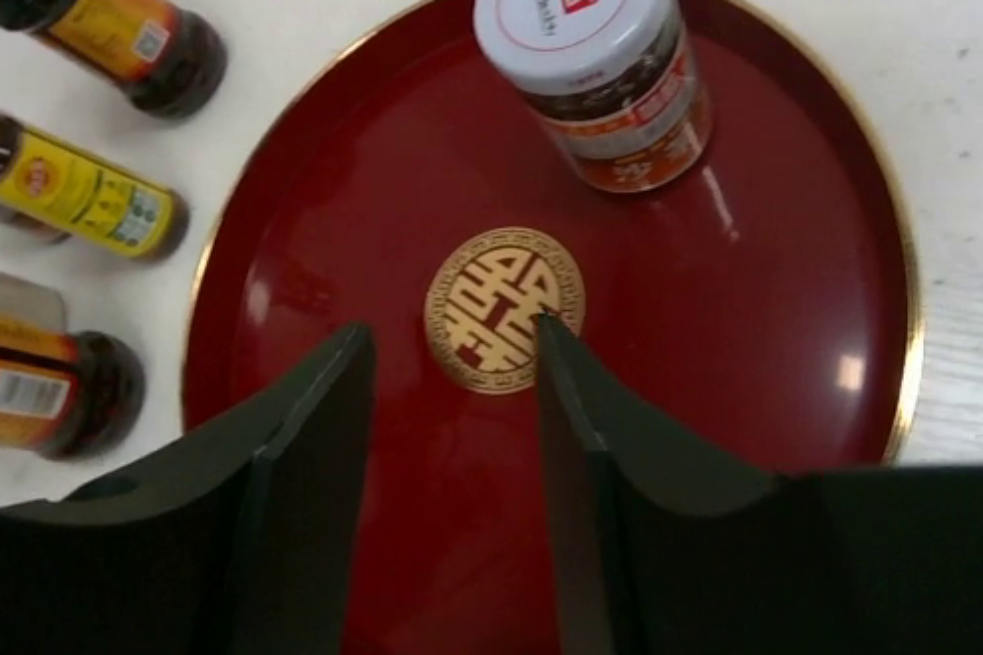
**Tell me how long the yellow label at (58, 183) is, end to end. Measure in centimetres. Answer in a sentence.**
In the real world, the longest dimension of the yellow label at (58, 183) is about 8.0 centimeters.

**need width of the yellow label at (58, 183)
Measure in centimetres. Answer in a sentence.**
A gripper closing on the yellow label at (58, 183) needs an opening of about 3.7 centimeters.

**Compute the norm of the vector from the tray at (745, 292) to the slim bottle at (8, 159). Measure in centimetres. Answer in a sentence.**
The vector from the tray at (745, 292) to the slim bottle at (8, 159) has a length of 31.4 centimeters.

